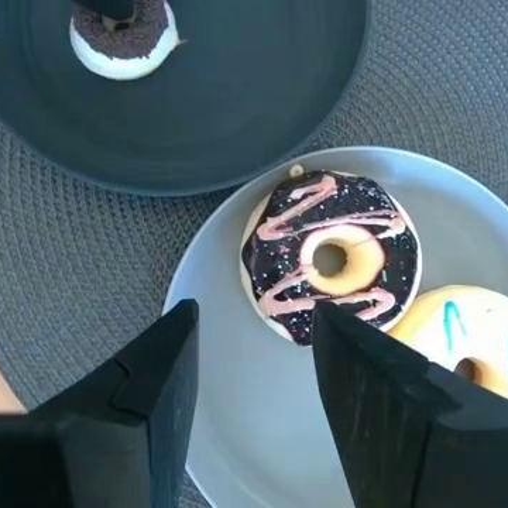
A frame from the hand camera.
Q1. Which way should the gripper drift, left or right, to steer clear of the cream donut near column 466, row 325?
A1. Left

Q2. If I widen the canvas only on the side where the cream donut lies relative to the gripper, do I extend the left or right edge?
A2. Right

